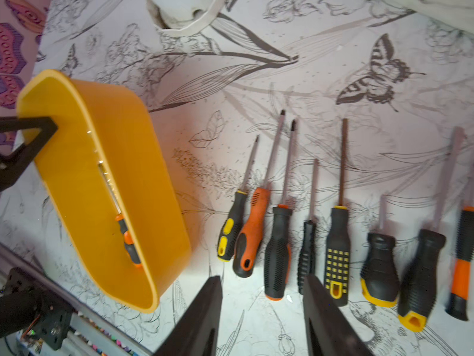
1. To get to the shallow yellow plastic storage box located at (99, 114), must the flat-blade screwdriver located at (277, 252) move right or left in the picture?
Left
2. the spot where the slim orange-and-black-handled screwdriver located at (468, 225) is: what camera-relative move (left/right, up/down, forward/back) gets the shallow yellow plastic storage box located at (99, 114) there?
Right 33.1 centimeters, down 9.2 centimeters, forward 1.4 centimeters
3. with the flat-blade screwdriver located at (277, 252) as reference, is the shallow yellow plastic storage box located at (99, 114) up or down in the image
Up
